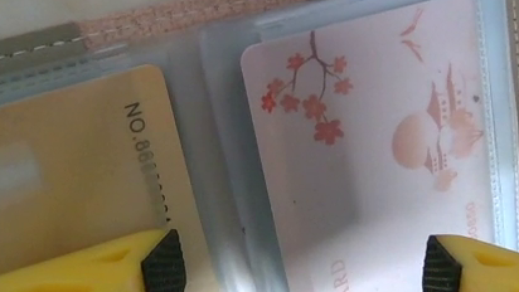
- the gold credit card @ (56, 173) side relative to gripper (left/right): left
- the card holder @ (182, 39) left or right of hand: left
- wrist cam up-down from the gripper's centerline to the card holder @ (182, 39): up by 37 millimeters
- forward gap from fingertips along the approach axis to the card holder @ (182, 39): 18 millimeters
